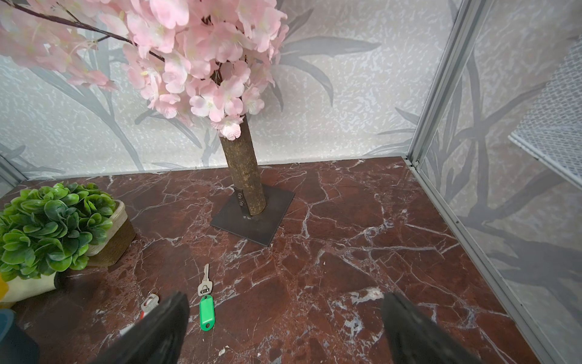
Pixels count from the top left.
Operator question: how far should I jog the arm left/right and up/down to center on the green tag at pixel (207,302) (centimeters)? 12.7 cm left, 22.0 cm down.
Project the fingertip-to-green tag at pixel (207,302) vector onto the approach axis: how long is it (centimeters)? 15.2 cm.
